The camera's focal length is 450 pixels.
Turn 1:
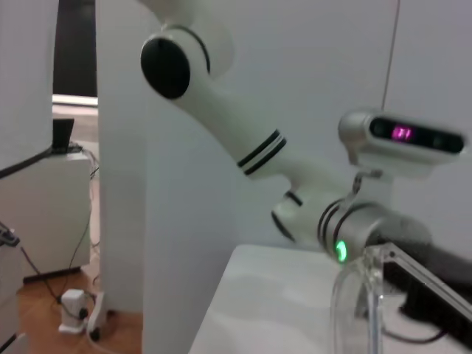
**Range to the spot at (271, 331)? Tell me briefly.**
Estimated at 536 mm.

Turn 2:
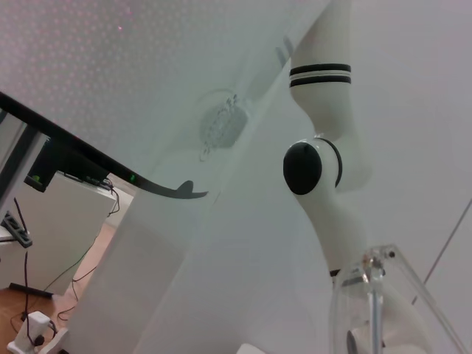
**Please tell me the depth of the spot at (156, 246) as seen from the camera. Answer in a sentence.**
It's 1398 mm away.

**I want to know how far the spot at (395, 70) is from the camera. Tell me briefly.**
About 775 mm.

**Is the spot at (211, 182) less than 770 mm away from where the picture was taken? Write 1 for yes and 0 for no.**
1

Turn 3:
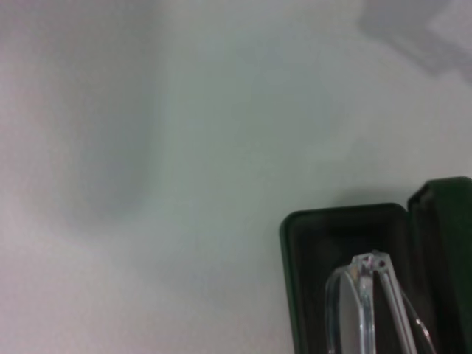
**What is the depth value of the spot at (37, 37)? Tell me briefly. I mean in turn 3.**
Roughly 254 mm from the viewpoint.

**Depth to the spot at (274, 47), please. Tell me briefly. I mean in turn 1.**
Estimated at 703 mm.

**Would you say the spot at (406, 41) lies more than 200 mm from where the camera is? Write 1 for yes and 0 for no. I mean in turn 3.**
1

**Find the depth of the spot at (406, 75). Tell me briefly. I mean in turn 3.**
Roughly 276 mm from the viewpoint.

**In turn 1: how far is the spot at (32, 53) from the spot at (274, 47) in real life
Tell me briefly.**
roughly 485 mm

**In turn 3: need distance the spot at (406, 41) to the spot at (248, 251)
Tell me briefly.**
~164 mm

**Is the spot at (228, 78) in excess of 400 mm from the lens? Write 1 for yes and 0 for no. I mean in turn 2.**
0

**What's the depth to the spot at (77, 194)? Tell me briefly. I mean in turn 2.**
Approximately 1763 mm.

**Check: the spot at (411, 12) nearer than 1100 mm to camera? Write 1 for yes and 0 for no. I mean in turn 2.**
1

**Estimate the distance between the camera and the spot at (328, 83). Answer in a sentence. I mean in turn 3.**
It's 268 mm away.

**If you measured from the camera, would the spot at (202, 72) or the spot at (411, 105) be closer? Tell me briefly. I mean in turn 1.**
The spot at (202, 72), by the look of it.

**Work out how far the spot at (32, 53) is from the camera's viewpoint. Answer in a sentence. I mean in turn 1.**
It's roughly 272 mm from the lens.

